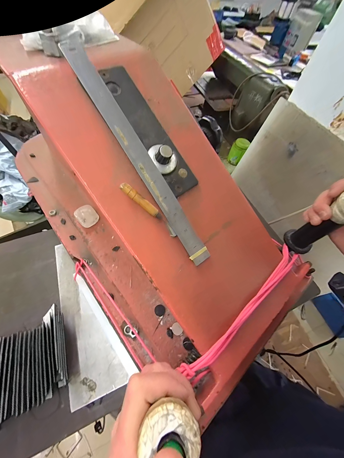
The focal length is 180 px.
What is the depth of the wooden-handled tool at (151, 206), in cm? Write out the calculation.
Edges: (120, 184), (176, 235)
Real size across the view ≈ 9.6 cm
Size in the image = √((176 − 120)² + (235 − 184)²) = 76 px
Distance from the camera = focal length × real size ÷ size in the image = 180 × 9.6 ÷ 76 = 22.7 cm
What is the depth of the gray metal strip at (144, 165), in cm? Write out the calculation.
Edges: (67, 41), (202, 262)
Real size across the view ≈ 33.9 cm
Size in the image = √((202 − 67)² + (262 − 41)²) = 259 px
Distance from the camera = focal length × real size ÷ size in the image = 180 × 33.9 ÷ 259 = 23.6 cm
